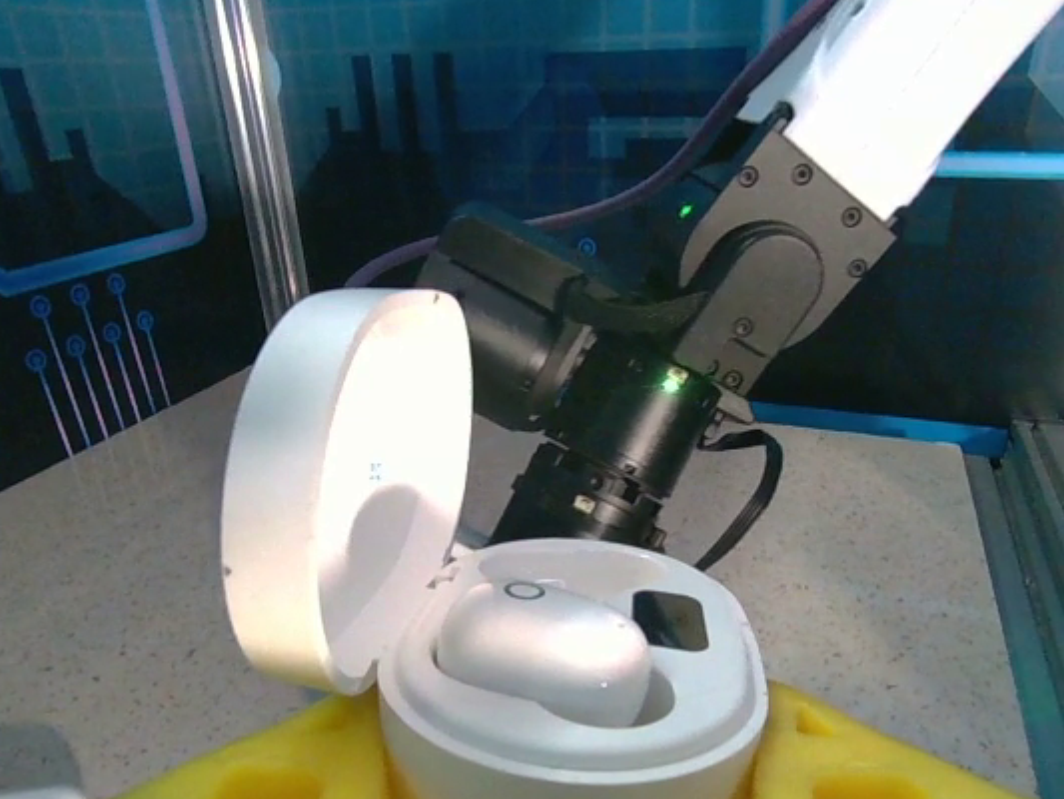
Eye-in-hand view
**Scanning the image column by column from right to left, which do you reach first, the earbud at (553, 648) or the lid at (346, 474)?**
The earbud

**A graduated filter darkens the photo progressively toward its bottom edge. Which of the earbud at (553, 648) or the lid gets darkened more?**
The earbud

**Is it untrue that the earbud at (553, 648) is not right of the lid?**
Yes

